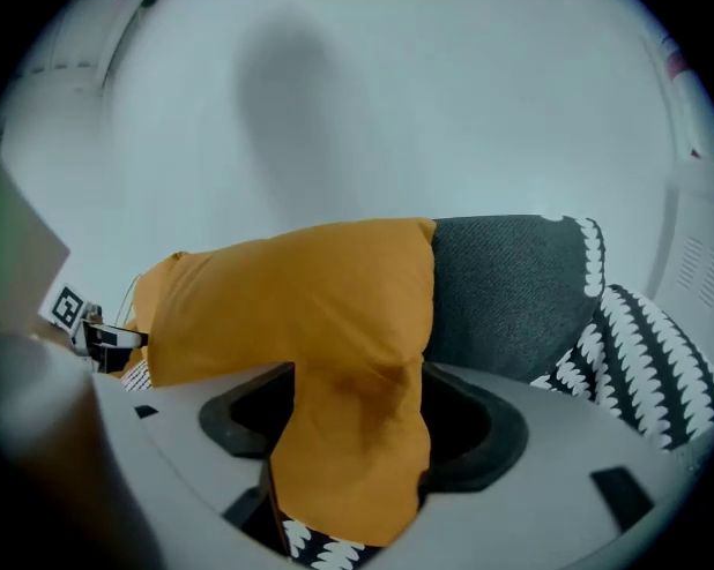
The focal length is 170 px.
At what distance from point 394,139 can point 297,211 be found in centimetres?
21.5

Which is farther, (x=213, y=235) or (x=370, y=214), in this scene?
(x=213, y=235)

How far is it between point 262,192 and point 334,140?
183 mm

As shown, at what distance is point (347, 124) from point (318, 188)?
120mm

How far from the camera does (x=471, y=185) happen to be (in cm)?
21.4

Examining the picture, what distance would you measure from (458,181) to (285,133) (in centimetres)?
30.9

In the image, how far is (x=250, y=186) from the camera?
12.32 inches

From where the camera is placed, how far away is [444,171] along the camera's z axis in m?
0.217

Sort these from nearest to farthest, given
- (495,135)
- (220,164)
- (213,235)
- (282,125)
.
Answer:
1. (495,135)
2. (282,125)
3. (220,164)
4. (213,235)

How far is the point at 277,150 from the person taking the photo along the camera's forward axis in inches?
10.34

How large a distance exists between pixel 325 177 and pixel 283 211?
0.114 metres

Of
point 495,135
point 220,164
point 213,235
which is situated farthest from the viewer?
point 213,235

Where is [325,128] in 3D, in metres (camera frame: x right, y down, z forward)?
(-0.054, -0.258, 0.227)

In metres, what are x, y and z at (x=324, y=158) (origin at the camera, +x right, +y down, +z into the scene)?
(-0.057, -0.213, 0.254)

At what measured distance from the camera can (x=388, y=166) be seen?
23.7 cm

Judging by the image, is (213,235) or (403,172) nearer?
(403,172)

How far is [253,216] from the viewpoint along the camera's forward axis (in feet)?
1.141

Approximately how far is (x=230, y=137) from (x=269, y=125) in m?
0.120

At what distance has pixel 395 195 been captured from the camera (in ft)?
0.840

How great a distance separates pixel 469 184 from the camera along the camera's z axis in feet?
0.704

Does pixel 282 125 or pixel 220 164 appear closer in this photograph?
pixel 282 125

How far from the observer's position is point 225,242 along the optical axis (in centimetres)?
41.3

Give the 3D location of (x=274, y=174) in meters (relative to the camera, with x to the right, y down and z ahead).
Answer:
(-0.162, -0.213, 0.289)
